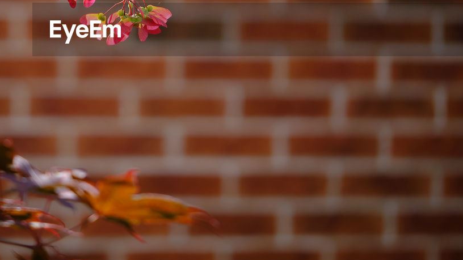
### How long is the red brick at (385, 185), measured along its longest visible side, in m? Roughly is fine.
Estimated 0.2 metres.

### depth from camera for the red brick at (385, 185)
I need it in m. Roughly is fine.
It's 1.6 metres away.

